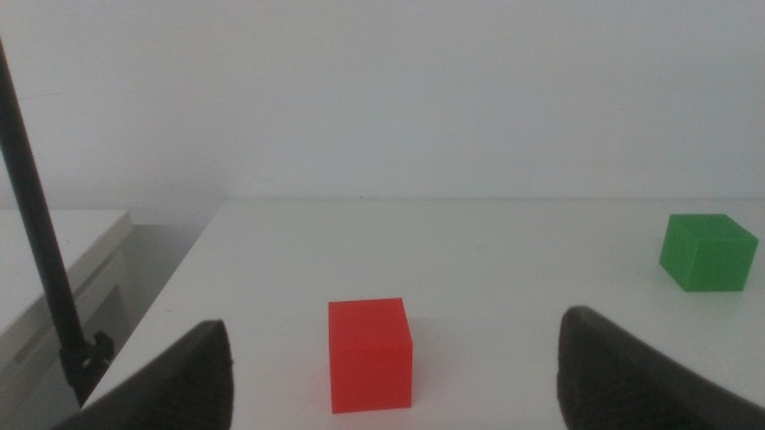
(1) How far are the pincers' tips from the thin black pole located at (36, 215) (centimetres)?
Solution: approx. 42.8 cm
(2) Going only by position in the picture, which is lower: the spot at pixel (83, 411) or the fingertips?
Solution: the spot at pixel (83, 411)
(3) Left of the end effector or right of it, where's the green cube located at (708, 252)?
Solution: right
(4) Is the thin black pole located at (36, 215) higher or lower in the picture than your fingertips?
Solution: higher
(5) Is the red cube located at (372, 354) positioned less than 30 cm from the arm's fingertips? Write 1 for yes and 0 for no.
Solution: 1
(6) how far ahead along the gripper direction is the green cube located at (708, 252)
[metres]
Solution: approx. 0.322 m
